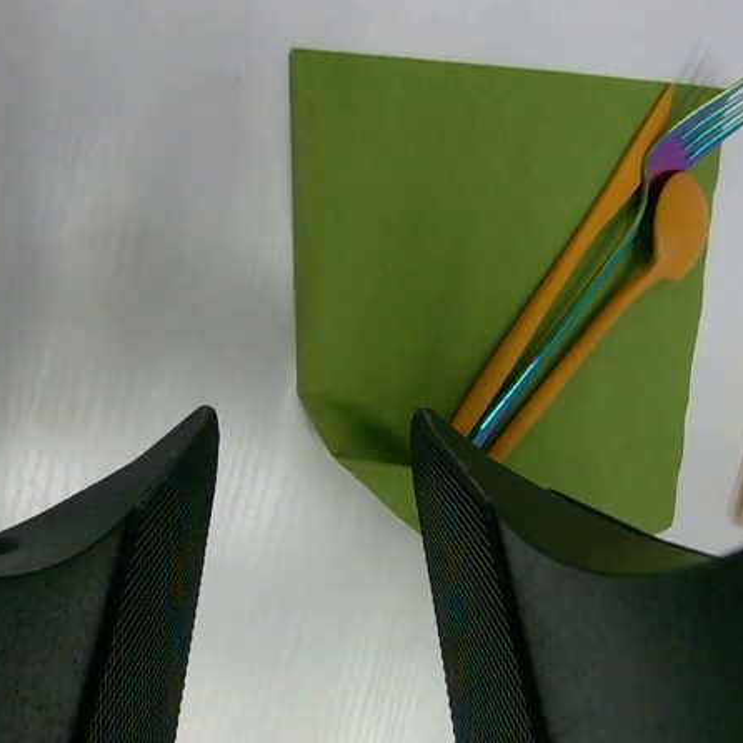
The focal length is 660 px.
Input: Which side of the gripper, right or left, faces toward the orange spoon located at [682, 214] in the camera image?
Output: right
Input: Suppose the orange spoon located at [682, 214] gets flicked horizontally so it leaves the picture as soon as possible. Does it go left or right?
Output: right
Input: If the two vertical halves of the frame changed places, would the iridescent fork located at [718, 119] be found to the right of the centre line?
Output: no
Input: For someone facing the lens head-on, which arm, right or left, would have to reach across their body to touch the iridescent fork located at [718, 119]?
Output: right
